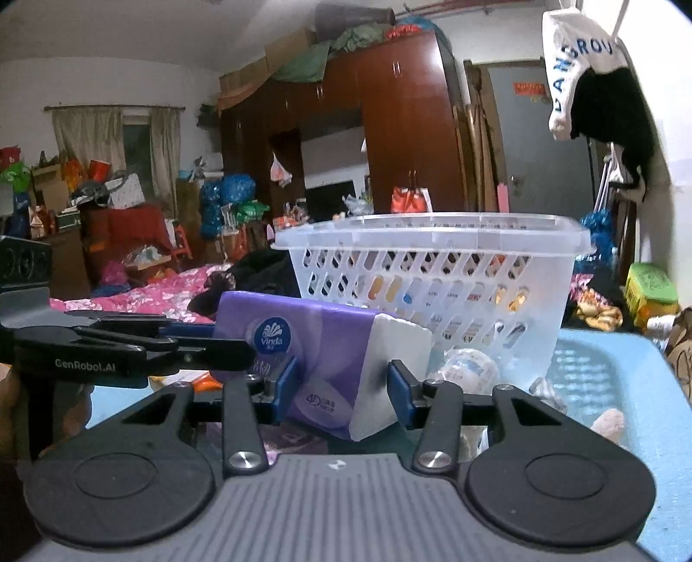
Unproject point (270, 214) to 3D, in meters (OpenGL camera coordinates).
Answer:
(-0.760, 0.767, -3.154)

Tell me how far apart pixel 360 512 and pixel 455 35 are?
3.338m

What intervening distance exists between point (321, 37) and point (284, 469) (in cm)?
338.8

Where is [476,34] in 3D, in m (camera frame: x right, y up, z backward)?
(1.188, 2.313, -2.053)

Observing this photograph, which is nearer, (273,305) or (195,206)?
(273,305)

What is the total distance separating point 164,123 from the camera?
117.06 inches

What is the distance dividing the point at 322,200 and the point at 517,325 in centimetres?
302.4

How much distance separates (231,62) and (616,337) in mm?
4508

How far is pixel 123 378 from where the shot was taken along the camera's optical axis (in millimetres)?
132

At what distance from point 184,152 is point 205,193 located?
2.470 feet

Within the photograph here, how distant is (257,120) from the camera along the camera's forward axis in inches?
116.09

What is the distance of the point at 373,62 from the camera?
2.175 meters

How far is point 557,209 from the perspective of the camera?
6.749ft

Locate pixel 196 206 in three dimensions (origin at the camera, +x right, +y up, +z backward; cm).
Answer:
(-163.8, 91.9, -320.7)

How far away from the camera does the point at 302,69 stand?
2492 millimetres

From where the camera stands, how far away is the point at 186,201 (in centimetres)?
321.3

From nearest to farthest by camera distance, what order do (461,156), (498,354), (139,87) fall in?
1. (498,354)
2. (461,156)
3. (139,87)

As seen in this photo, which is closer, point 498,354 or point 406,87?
point 498,354

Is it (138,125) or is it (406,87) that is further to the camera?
(138,125)

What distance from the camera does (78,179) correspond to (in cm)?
207.7

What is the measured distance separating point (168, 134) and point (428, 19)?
3.054 metres

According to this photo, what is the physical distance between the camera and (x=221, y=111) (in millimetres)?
3171

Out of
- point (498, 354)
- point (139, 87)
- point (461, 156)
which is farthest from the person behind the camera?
point (139, 87)
